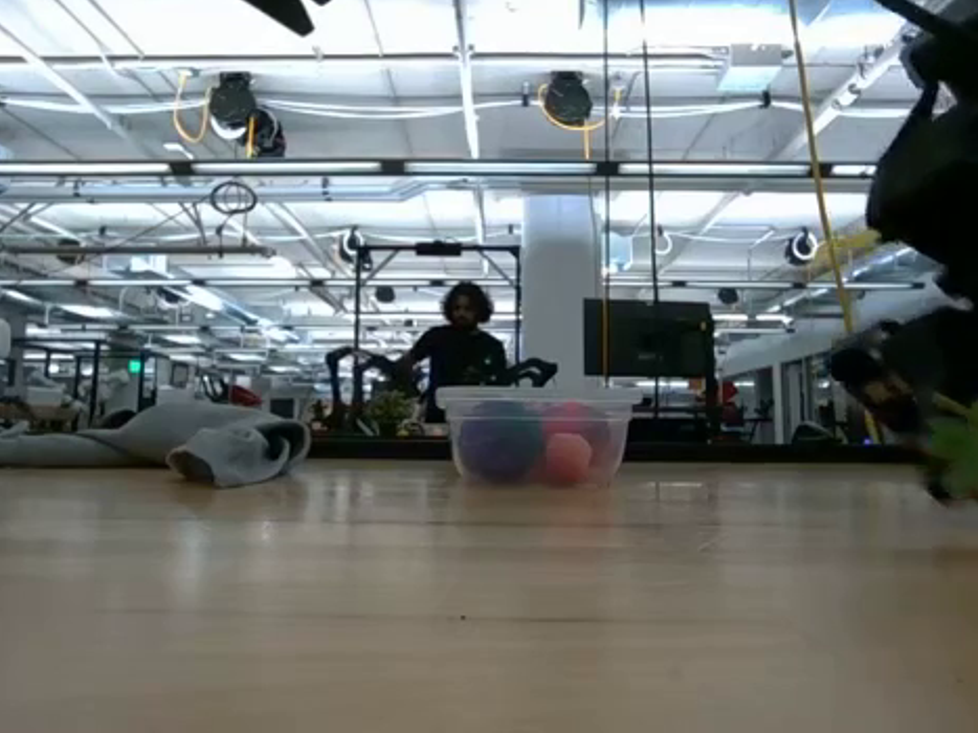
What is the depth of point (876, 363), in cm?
32.9
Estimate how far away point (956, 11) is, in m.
0.29
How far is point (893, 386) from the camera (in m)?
0.32
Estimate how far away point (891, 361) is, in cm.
29.0
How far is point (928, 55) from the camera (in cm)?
29.5
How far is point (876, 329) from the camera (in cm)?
30.4
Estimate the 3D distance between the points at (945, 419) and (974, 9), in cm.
16.9
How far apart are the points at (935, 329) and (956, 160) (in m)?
0.07
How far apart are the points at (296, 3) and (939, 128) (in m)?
0.41
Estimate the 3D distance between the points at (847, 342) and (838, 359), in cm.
0.9
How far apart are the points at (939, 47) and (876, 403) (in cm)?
15.8
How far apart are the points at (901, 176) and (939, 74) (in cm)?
7.4
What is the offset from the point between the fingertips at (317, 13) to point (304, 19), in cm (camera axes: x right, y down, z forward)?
-1.4, -0.6, 2.0
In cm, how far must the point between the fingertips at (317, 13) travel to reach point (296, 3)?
3.0
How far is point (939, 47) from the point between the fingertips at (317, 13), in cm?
36.3
